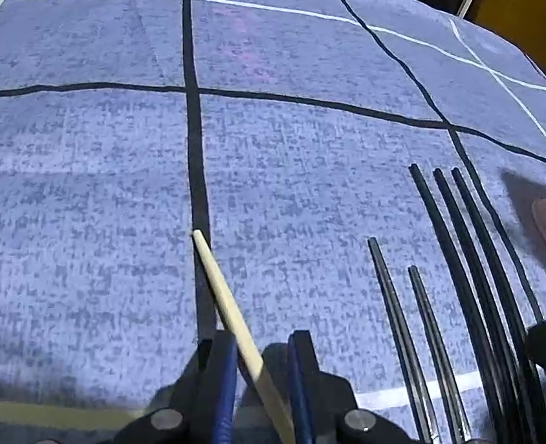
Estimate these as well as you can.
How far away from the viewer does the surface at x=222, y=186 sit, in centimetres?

16.4 cm.

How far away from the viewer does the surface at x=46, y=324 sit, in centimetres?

11.0 cm.

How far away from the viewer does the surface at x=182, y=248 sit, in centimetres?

14.2 cm.

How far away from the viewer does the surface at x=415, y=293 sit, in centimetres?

15.6 cm.

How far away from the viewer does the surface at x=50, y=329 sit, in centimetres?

11.0 cm.

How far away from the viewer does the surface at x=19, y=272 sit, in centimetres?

11.7 cm.

